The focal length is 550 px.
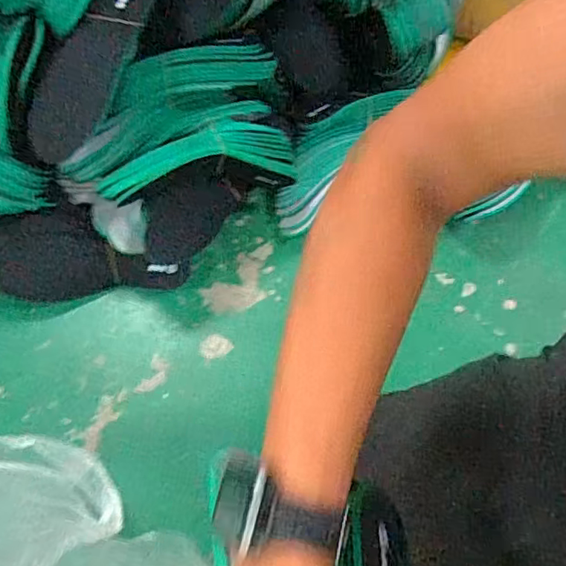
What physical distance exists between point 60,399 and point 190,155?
355 mm

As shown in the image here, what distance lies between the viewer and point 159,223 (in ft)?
2.36

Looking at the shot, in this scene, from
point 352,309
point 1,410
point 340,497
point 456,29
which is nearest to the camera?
point 340,497

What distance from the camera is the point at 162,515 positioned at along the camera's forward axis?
0.63 metres

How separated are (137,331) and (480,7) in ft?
2.52

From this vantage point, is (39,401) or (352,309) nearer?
(352,309)

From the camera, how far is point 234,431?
69.4cm

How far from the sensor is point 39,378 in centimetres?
71.9

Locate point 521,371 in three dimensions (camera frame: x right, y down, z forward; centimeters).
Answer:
(21.4, 7.9, 51.0)

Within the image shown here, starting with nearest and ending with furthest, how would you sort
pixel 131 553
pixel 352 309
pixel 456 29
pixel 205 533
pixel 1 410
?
pixel 352 309 < pixel 131 553 < pixel 205 533 < pixel 1 410 < pixel 456 29

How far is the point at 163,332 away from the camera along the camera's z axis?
0.75 metres

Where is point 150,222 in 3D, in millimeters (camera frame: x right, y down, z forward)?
(-174, -79, 713)

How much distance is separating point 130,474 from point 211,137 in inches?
16.69

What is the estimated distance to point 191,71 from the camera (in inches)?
28.62

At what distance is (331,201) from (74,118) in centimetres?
54.6

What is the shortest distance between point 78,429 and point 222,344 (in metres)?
0.21

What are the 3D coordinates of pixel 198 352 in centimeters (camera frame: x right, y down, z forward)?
(-11.3, 9.4, 74.1)

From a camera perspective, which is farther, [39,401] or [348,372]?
[39,401]

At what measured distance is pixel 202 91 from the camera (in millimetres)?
741

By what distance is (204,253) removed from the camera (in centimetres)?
79.5

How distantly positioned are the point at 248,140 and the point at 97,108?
0.705ft

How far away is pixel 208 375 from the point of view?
0.73 m

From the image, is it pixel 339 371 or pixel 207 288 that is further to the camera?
pixel 207 288
